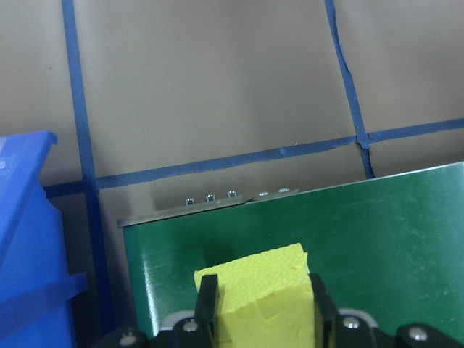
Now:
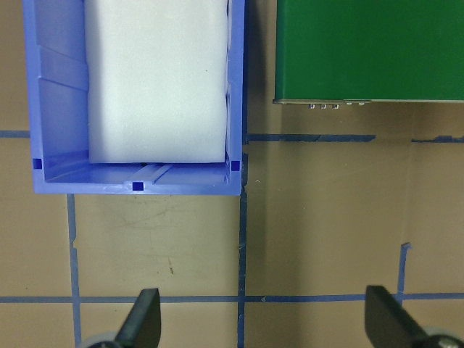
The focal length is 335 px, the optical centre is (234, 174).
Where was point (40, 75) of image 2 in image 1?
out of view
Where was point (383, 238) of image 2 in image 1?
out of view
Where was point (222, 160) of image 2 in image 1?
out of view
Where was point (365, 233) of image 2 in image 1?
out of view
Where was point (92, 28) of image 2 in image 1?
out of view
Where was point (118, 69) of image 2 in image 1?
out of view
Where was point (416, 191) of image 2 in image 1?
out of view
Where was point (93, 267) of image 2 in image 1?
out of view
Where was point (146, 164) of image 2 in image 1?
out of view
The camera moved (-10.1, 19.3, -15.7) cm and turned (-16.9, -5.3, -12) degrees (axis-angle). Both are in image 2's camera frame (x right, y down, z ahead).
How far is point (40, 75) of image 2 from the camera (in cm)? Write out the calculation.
Match in image 1: out of view, so can't triangulate
Depth by eye ~ 31.4 cm
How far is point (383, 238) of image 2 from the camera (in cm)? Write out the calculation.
Match in image 1: out of view, so can't triangulate
Depth by eye ~ 49.0 cm
